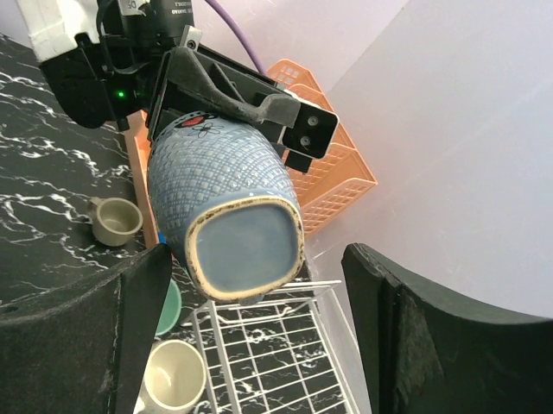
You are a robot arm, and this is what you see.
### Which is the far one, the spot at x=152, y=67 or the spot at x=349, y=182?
spot at x=349, y=182

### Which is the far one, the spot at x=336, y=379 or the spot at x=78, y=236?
spot at x=336, y=379

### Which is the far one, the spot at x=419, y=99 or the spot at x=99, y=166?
spot at x=419, y=99

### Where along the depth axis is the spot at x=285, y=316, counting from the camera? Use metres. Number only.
0.667

